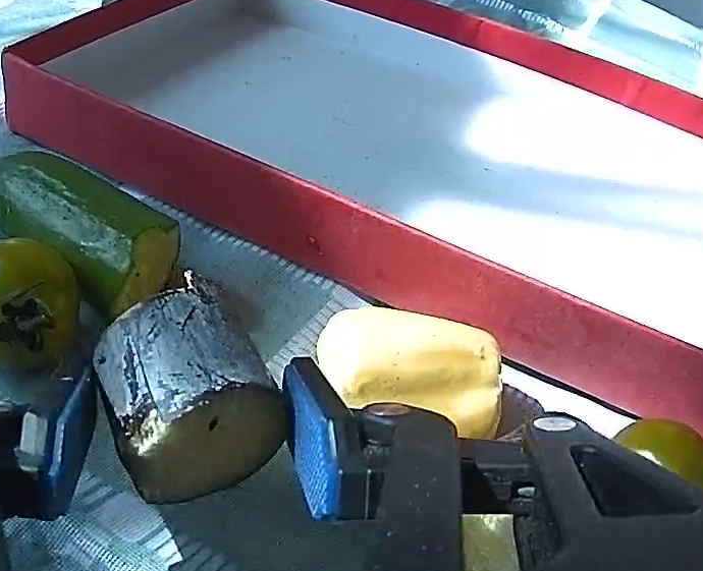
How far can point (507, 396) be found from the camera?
220 millimetres

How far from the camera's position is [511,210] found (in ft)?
0.95

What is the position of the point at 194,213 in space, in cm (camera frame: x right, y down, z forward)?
(-5.2, -2.4, 24.9)

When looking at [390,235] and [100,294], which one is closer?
[100,294]

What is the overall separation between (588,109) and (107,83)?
0.23 metres

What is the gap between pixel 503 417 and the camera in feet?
0.70

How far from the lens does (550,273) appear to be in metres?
0.27

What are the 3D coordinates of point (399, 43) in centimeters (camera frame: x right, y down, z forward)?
(2.7, -12.1, 37.3)

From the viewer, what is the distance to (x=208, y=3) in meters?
0.37

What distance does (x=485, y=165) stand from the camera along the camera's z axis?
0.31m

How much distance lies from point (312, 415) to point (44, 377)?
10.7 centimetres

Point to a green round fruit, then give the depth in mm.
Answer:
(18, 301), 172 mm

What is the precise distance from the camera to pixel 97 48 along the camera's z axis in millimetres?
301

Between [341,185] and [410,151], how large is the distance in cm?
4.2

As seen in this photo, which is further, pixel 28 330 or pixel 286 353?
pixel 286 353

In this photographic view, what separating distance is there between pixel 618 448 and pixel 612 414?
0.457 ft

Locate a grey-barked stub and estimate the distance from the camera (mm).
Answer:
(192,398), 118 mm

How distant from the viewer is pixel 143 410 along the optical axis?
11.8cm

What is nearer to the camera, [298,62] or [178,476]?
[178,476]

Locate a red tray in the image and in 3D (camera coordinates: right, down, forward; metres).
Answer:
(400, 224), at (0.014, -0.017, 0.215)

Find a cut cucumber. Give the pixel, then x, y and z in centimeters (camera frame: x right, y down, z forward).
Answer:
(85, 224), at (-7.3, -1.6, 20.0)
